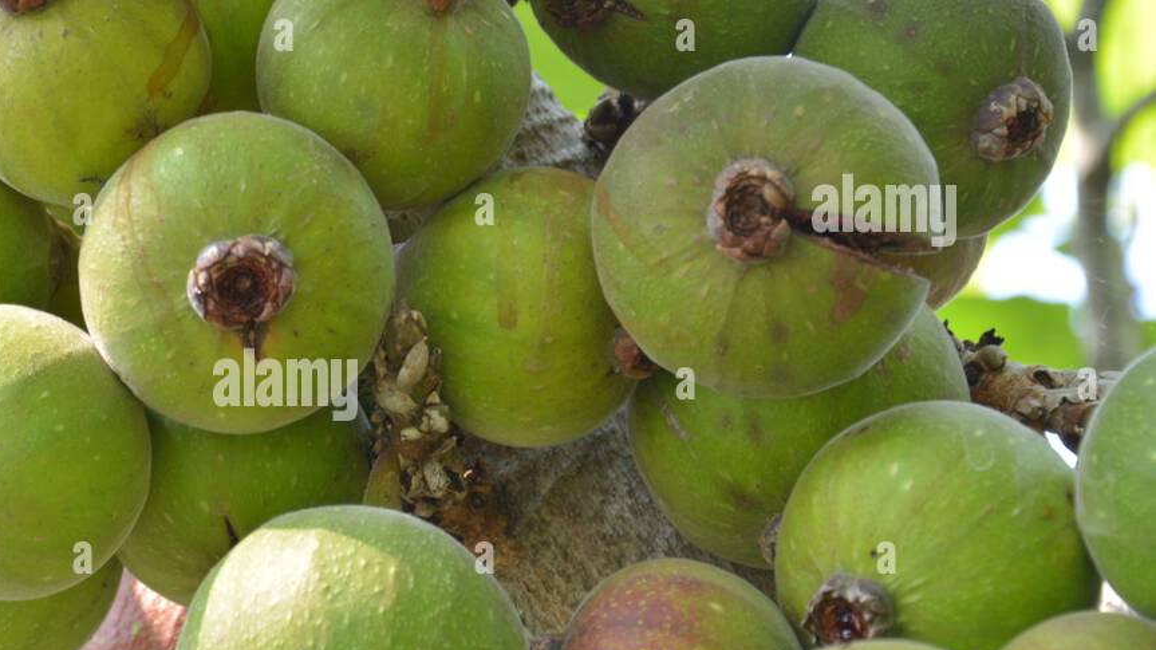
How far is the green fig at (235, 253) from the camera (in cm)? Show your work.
Edges: (235, 112), (235, 435)
Physical size ≈ 4.5 cm
Size in the image = 435 - 112 = 323 px
Focal length ≈ 3680 px
Depth = focal length · physical size / size in the image = 3680 · 4.5 / 323 = 51.3 cm
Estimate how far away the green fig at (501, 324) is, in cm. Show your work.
Edges: (521, 167), (519, 449)
Physical size ≈ 4.0 cm
Size in the image = √((521 - 519)² + (449 - 167)²) = 282 px
Depth = focal length · physical size / size in the image = 3680 · 4.0 / 282 = 52.2 cm
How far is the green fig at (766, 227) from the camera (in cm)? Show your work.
Edges: (590, 227), (942, 227)
Physical size ≈ 4.9 cm
Size in the image = 942 - 590 = 352 px
Depth = focal length · physical size / size in the image = 3680 · 4.9 / 352 = 51.2 cm
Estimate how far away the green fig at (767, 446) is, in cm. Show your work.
Edges: (640, 474), (970, 392)
Physical size ≈ 4.9 cm
Size in the image = √((970 - 640)² + (474 - 392)²) = 340 px
Depth = focal length · physical size / size in the image = 3680 · 4.9 / 340 = 53.0 cm
